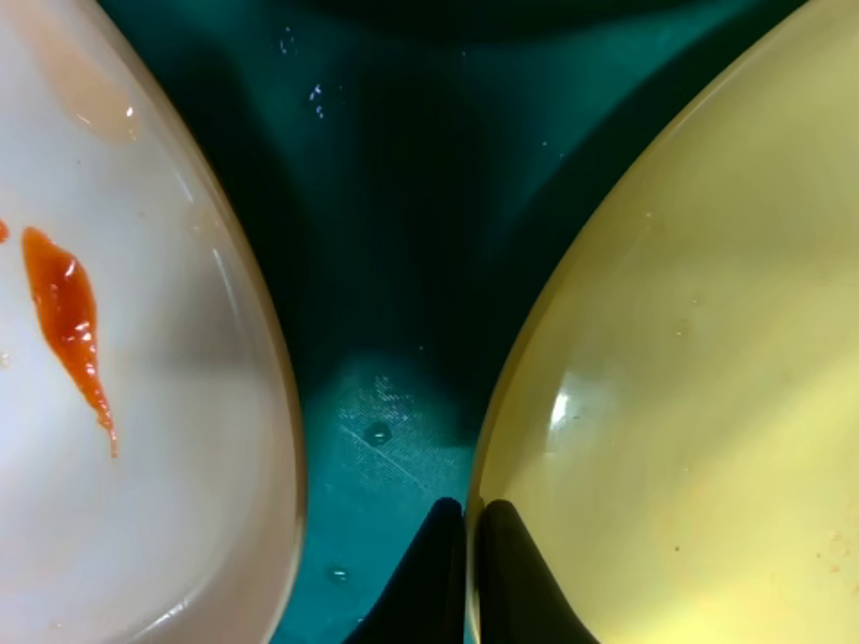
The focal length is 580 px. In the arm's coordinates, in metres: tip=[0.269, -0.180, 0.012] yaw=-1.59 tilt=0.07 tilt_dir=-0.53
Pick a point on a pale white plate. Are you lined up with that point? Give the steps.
Pale white plate: at (70, 544)
Where the gripper would land: (466, 476)
Offset right in the image ≈ -0.077 m
Offset up in the image ≈ -0.015 m
Image right, in the arm's axes = (cos(yaw), sin(yaw)) = (cos(-1.59), sin(-1.59)) = (-0.019, -1.000)
Image up, in the arm's axes = (-sin(yaw), cos(yaw)) = (1.000, -0.019)
Move = offset right × image right + offset up × image up = -0.077 × (-0.019, -1.000) + (-0.015) × (1.000, -0.019) = (-0.014, 0.077) m
Target = tip + move = (0.269, -0.180) + (-0.014, 0.077) = (0.255, -0.103) m
Length of the move = √((-0.014)² + 0.077²) = 0.078 m
Lined up (within 0.02 m)? 0.078 ≥ 0.02, so no
